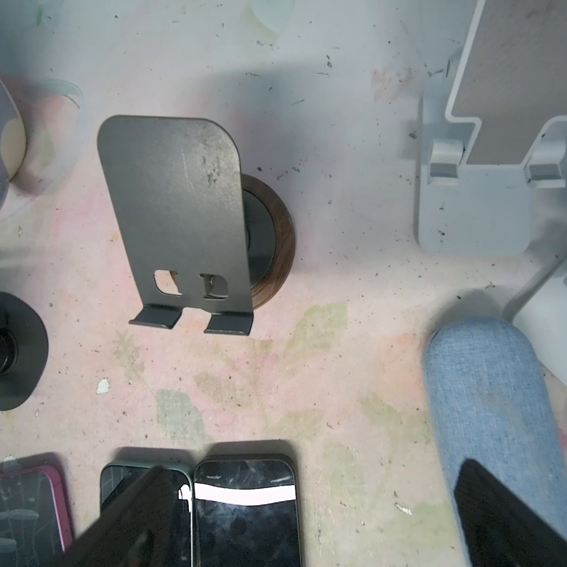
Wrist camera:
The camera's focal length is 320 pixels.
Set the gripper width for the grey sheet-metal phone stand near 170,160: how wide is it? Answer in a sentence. The real-world width of the grey sheet-metal phone stand near 170,160 is close to 6.6 cm.
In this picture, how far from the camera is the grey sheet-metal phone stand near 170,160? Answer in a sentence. The depth of the grey sheet-metal phone stand near 170,160 is 14.2 cm.
